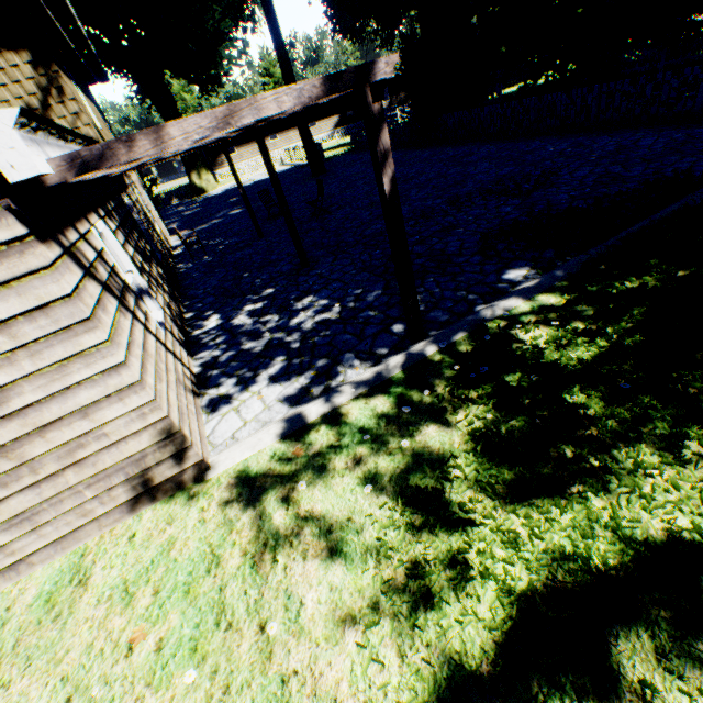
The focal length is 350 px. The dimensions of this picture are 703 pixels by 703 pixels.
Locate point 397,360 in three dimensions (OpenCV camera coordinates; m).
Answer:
(0.61, 0.12, 4.70)

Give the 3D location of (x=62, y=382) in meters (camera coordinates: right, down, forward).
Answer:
(-2.48, 0.27, 3.01)

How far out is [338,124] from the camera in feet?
139

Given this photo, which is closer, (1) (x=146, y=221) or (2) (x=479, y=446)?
(2) (x=479, y=446)

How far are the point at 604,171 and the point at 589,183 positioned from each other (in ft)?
2.87

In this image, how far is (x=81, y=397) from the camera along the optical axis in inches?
123

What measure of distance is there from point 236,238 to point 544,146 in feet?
38.1

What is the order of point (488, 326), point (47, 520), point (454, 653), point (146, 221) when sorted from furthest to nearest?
1. point (146, 221)
2. point (488, 326)
3. point (47, 520)
4. point (454, 653)

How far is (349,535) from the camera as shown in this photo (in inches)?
119

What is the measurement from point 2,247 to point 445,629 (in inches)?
159

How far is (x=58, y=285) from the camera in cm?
272

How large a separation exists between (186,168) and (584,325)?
119 feet

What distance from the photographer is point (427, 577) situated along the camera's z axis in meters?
2.62

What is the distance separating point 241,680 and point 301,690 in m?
0.46

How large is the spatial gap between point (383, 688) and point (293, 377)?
357 cm

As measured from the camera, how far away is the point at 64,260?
9.76 ft

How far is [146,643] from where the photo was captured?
2.77m

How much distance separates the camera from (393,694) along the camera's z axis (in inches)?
85.0

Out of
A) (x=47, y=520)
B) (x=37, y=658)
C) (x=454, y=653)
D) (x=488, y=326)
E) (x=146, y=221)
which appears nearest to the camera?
(x=454, y=653)

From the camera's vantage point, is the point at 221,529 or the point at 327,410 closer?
the point at 221,529

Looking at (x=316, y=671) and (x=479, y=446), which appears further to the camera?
(x=479, y=446)

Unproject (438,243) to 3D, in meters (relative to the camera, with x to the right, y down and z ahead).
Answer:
(1.93, -2.40, 7.79)

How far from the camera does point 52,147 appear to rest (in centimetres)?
296
